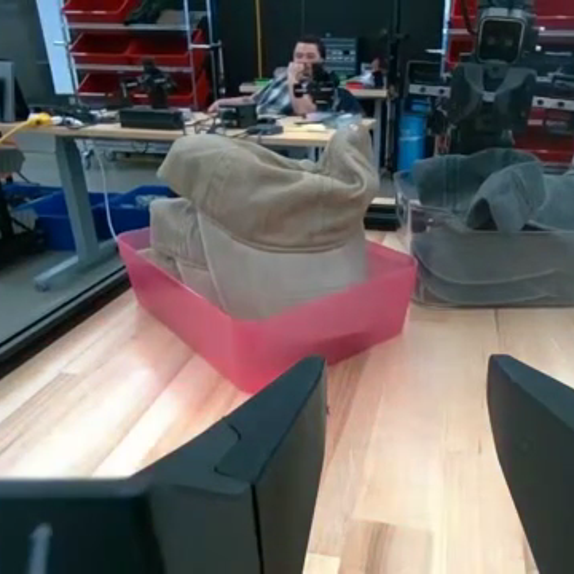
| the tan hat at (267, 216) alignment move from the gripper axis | 88 mm left, 29 mm down |
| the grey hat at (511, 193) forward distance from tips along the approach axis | 383 mm |
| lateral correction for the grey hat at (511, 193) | 125 mm right |
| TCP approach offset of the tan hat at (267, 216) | 315 mm |
